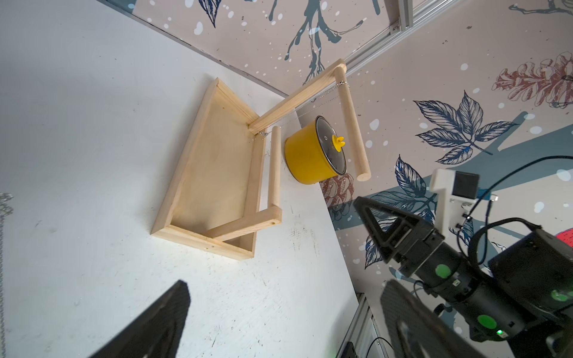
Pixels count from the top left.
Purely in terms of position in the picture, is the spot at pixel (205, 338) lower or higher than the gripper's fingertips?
The spot at pixel (205, 338) is lower in the picture.
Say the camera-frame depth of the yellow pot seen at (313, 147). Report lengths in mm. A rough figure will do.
521 mm from the camera.
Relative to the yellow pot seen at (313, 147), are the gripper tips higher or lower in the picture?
In the picture, the gripper tips appear lower than the yellow pot seen at (313, 147).
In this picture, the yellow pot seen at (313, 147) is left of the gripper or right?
That's right.
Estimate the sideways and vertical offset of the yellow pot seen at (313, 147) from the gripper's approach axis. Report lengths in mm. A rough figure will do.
Shift 74 mm right and 87 mm down.
